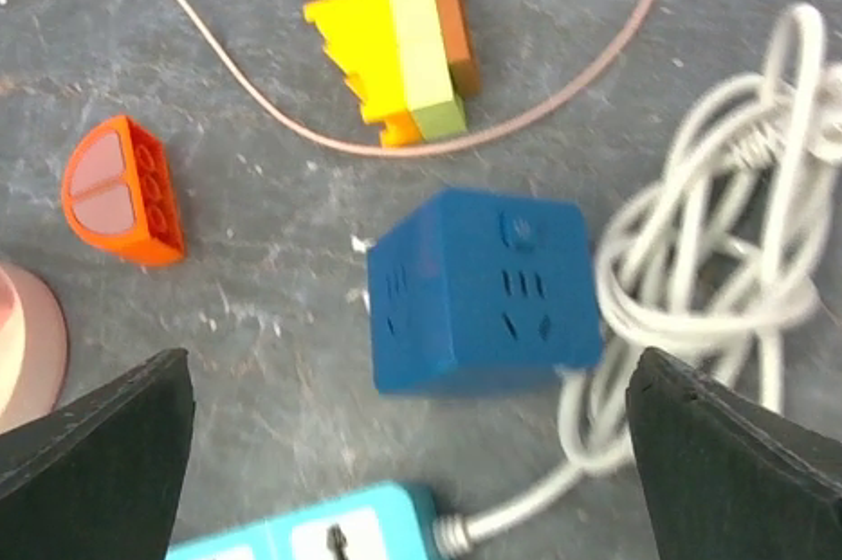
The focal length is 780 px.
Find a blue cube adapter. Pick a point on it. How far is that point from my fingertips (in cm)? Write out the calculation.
Where the fingertips would meet: pixel (409, 364), depth ≈ 15.0 cm
Blue cube adapter: pixel (484, 292), depth ≈ 24.9 cm
Forward = object depth - fingertip depth = 24.9 - 15.0 = 9.9 cm
Right of the fingertips ≈ 2.3 cm
Down from the fingertips ≈ -1.2 cm
Straight-line distance = sqrt(forward^2 + right^2 + down^2) = sqrt(9.9^2 + 2.3^2 + (-1.2)^2) = 10.2 cm
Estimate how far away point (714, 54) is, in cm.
32.5
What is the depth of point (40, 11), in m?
0.423
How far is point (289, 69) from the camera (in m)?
0.373
